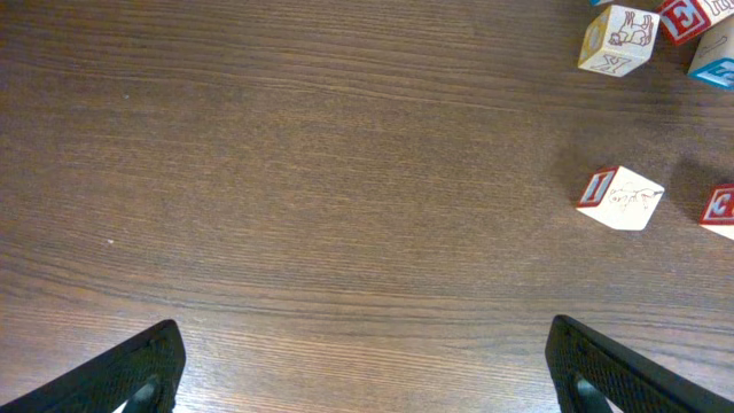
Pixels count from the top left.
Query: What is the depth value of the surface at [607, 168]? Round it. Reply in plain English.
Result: Seen from the camera, the surface at [607, 168] lies at a depth of 24 centimeters.
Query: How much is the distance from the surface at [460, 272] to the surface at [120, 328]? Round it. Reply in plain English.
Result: Straight-line distance, the surface at [460, 272] to the surface at [120, 328]: 25 centimeters.
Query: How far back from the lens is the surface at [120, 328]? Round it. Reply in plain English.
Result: The camera is separated from the surface at [120, 328] by 27 centimeters.
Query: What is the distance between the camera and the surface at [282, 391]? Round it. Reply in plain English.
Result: The camera is separated from the surface at [282, 391] by 26 centimeters.
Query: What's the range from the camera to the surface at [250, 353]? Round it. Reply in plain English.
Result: Measured from the camera, the surface at [250, 353] is 26 centimeters away.
